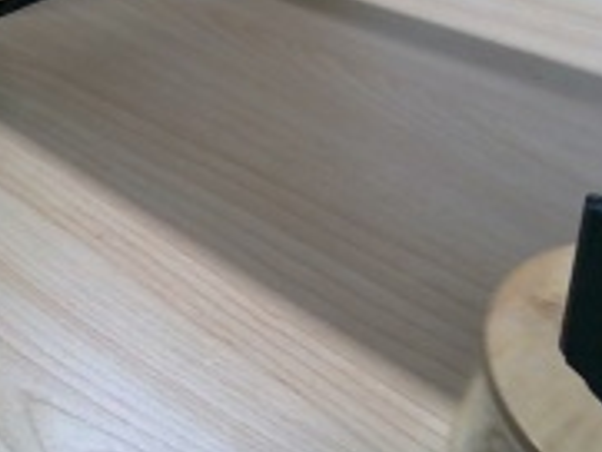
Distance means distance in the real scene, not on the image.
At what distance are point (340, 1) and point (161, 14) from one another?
0.11 meters

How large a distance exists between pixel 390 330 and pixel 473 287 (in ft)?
0.12

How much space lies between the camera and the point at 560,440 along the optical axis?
12.0 centimetres

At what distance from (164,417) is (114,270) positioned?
2.55 inches

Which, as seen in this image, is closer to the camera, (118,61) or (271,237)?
(271,237)

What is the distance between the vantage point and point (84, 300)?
24.4 cm

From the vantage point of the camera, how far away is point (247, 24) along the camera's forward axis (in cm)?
40.6

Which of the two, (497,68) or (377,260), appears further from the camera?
(497,68)

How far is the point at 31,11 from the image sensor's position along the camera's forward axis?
0.41 metres

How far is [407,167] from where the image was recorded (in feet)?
1.02

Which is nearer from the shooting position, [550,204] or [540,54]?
[550,204]

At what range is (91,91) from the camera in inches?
13.67

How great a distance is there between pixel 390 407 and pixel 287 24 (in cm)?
25.3

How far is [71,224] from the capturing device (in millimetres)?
272

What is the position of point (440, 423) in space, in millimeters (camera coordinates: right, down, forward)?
(39, 57, 217)

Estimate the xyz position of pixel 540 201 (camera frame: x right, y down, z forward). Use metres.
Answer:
(0.092, -0.010, 0.297)

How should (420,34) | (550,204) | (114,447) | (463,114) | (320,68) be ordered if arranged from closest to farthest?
(114,447)
(550,204)
(463,114)
(320,68)
(420,34)

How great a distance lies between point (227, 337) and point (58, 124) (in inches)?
5.92

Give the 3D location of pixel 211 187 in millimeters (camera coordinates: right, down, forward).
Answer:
(-37, -16, 294)

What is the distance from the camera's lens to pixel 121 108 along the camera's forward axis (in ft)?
1.10

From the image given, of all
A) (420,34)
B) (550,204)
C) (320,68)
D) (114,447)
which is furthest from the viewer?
(420,34)

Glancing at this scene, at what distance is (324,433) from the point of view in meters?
0.21
